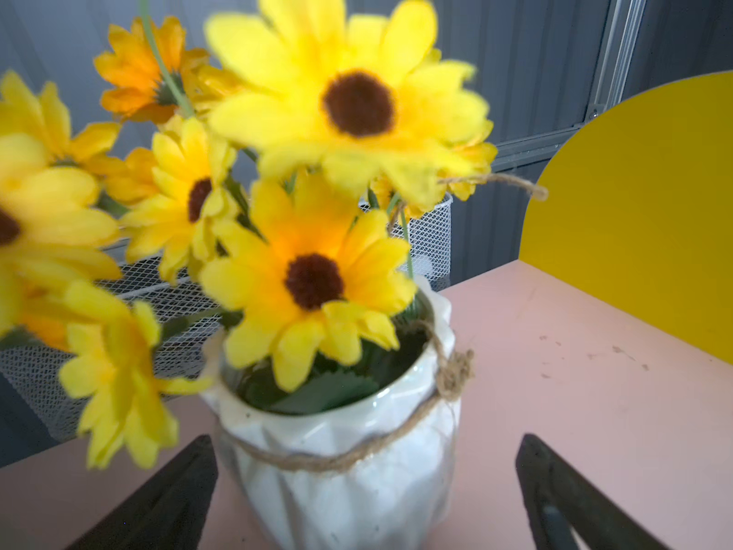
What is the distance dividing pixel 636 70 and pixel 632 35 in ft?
0.231

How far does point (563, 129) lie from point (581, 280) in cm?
45.5

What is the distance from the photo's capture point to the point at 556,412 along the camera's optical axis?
0.159 m

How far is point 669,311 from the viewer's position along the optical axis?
19.8 cm

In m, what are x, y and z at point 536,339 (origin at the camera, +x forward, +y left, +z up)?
(0.205, -0.113, -0.040)

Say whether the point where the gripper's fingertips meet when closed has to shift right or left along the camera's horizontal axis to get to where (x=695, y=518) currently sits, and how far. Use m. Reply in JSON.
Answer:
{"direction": "right", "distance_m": 0.127}

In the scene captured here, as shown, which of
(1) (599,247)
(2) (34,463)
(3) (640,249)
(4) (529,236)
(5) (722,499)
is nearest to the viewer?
(5) (722,499)

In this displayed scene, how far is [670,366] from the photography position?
179mm

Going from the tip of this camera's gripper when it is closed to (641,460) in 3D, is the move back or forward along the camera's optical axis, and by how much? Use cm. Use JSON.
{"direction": "forward", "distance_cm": 4.2}

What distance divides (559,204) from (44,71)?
430 millimetres

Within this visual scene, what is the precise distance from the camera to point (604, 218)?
0.219m

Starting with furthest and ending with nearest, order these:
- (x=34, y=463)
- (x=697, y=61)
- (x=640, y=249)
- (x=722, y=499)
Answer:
1. (x=697, y=61)
2. (x=640, y=249)
3. (x=34, y=463)
4. (x=722, y=499)

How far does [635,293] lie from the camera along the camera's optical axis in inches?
8.39

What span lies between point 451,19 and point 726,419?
1.402 feet

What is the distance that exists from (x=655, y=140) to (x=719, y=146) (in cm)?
2.8

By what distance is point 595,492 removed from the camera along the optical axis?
2.75 inches

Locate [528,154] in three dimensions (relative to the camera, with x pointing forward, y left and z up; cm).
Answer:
(51.0, -26.7, 18.7)

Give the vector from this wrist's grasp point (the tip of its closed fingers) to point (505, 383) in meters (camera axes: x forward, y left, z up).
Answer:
(0.083, -0.080, -0.008)

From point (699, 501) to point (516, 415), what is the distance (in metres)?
0.068

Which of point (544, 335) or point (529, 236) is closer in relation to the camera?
point (544, 335)

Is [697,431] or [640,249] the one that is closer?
[697,431]

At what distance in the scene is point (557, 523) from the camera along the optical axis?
8.0 cm

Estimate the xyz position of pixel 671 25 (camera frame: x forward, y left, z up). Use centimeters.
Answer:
(53.7, -53.0, 40.6)

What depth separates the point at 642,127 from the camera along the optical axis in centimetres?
18.4

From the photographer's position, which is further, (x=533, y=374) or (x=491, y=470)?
(x=533, y=374)

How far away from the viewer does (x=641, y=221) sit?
7.83 inches

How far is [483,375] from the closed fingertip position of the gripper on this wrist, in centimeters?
11.2
